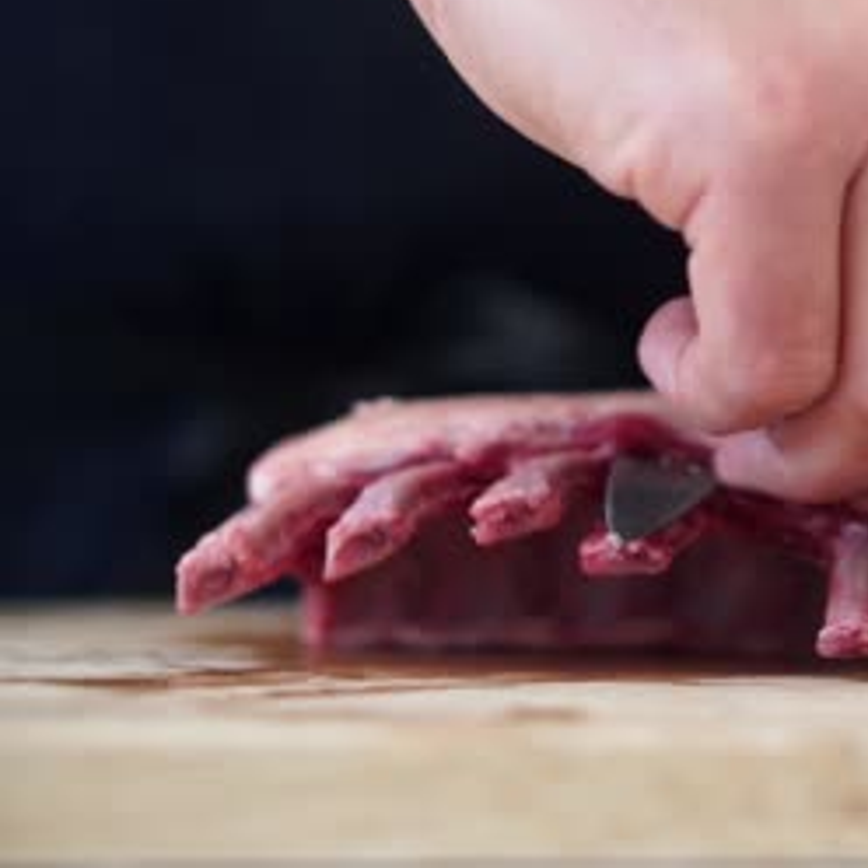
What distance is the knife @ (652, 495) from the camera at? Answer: About 21.3 inches.
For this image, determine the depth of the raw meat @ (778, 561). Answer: About 22.7 inches.
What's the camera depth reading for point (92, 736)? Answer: About 16.4 inches.
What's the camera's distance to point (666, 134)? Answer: About 18.9 inches.
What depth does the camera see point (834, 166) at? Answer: About 18.8 inches.
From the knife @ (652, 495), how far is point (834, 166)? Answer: About 3.2 inches.
